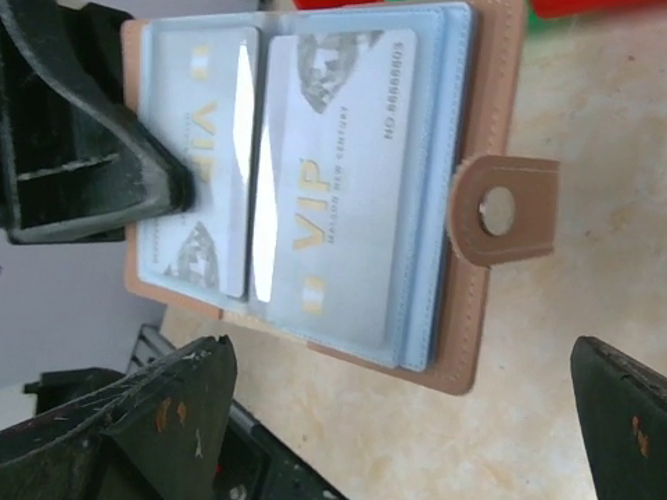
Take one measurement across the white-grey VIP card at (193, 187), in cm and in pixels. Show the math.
Real size ≈ 8.9 cm
Edge pixels: (189, 293), (201, 28)
Size in pixels = √((201 - 189)² + (293 - 28)²) = 265 px
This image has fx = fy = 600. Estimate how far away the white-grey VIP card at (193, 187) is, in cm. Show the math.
Depth = focal length · real size / size in pixels = 600 · 8.9 / 265 = 20.2 cm
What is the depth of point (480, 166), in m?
0.134
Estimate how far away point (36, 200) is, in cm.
22.7
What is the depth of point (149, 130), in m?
0.213
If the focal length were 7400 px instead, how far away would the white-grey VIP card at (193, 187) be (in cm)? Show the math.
Depth = focal length · real size / size in pixels = 7400 · 8.9 / 265 = 248.5 cm
